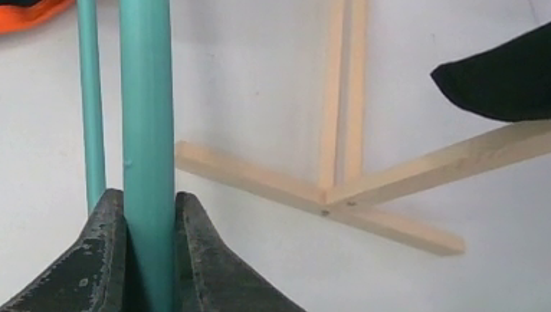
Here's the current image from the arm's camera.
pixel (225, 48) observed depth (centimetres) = 50.3
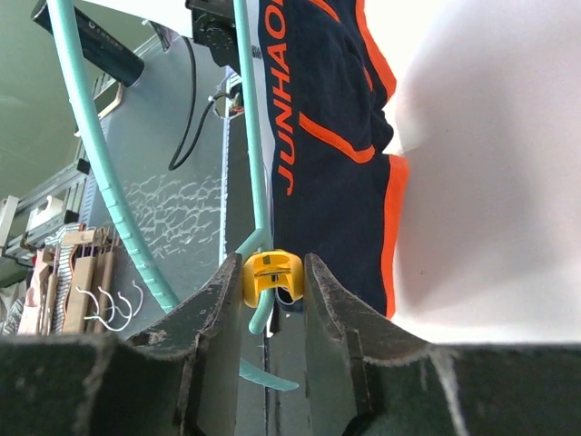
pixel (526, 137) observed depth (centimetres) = 34.1
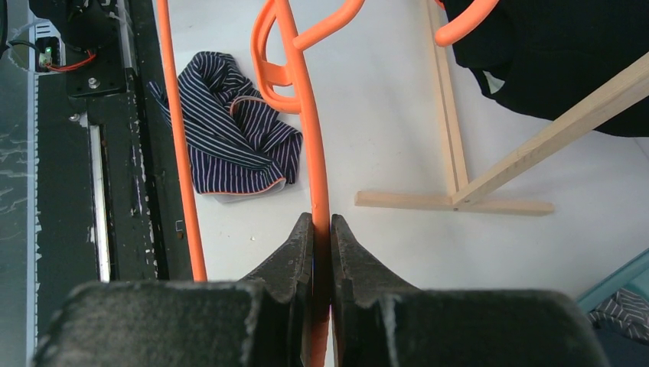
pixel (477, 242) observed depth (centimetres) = 43.5
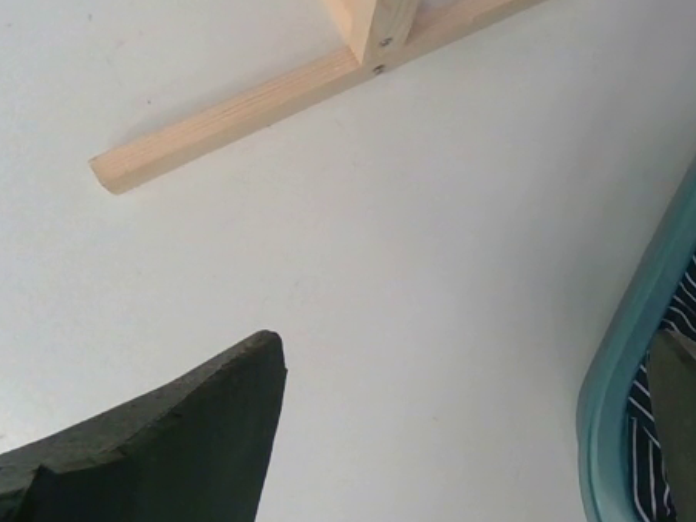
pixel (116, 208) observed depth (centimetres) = 32.4
